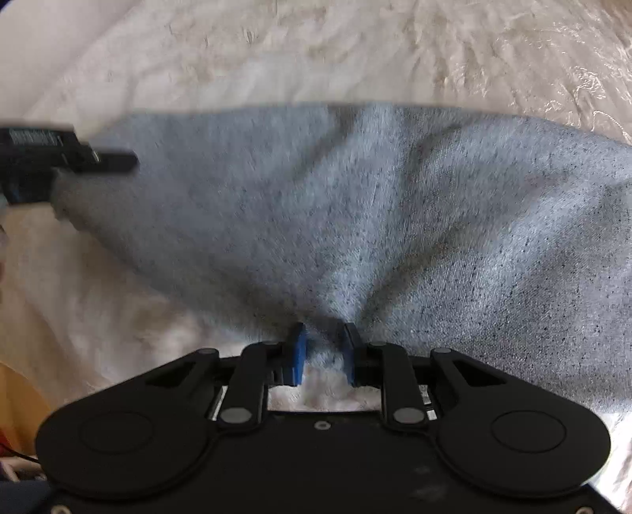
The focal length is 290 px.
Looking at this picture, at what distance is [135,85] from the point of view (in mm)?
255

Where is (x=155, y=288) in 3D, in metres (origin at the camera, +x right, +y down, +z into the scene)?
(-0.110, 0.015, 0.170)

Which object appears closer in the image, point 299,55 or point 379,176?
point 379,176

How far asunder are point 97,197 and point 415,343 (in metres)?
0.270

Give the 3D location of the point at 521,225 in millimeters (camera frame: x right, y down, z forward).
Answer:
(115, -23, 142)

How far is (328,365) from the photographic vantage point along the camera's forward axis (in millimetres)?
137

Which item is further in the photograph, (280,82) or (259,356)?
(280,82)

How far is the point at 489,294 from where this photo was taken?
0.448 feet

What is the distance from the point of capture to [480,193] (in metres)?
0.153

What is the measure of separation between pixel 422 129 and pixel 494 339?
137 mm

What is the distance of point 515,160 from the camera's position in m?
0.155

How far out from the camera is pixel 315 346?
141 mm

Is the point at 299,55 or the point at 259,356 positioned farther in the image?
the point at 299,55

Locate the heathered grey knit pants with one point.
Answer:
[356, 206]

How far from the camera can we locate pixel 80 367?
0.158 metres

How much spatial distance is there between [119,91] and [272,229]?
1.046 ft

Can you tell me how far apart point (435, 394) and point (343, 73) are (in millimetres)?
229

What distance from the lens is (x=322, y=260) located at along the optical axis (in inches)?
6.27
